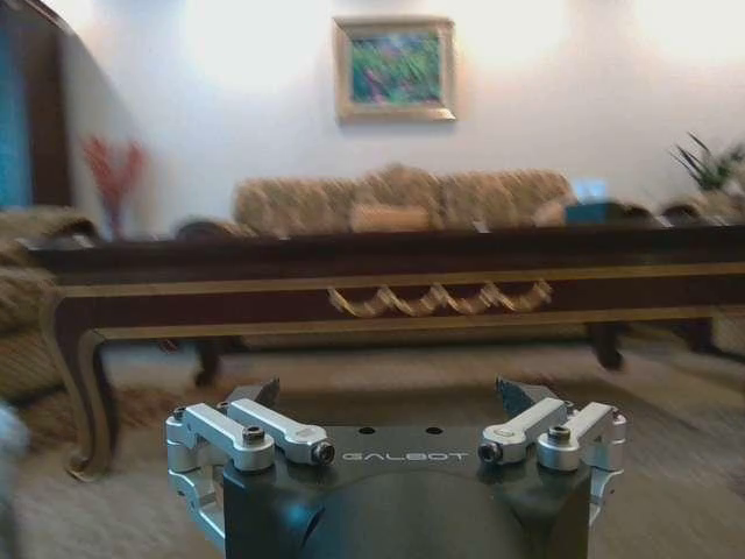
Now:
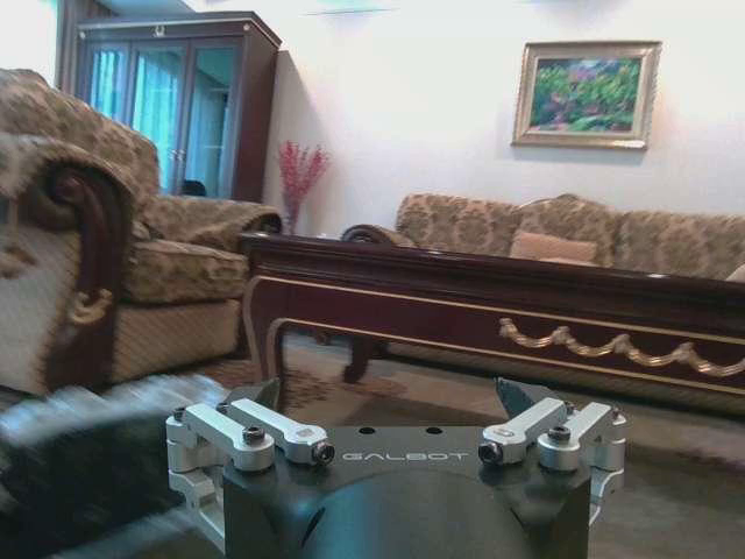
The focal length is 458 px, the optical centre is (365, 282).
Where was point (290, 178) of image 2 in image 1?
[104, 177]
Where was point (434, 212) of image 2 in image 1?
[271, 197]
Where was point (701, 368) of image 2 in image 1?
[515, 307]
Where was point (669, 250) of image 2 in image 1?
[486, 207]
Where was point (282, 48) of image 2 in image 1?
[67, 30]
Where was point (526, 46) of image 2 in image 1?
[334, 21]
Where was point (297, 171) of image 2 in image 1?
[111, 169]
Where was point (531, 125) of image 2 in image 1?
[352, 102]
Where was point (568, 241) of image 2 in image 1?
[401, 210]
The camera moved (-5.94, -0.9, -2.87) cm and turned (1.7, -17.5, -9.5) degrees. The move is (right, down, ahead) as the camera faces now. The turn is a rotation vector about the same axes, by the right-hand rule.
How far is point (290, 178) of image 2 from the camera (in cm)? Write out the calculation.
Same point in image 1: (104, 177)
Lens distortion: small
Without the rotation = (104, 177) rotated by (-1.7, 17.5, 9.5) degrees = (283, 175)
Parallax in x = 283 - 290 = -7 px, too small to triangulate
Estimated depth: about 325.3 cm
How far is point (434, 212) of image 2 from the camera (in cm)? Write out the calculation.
Same point in image 1: (271, 197)
Lens distortion: small
Without the rotation = (271, 197) rotated by (-1.7, 17.5, 9.5) degrees = (426, 209)
Parallax in x = 426 - 434 = -8 px, too small to triangulate
Estimated depth: about 283.4 cm
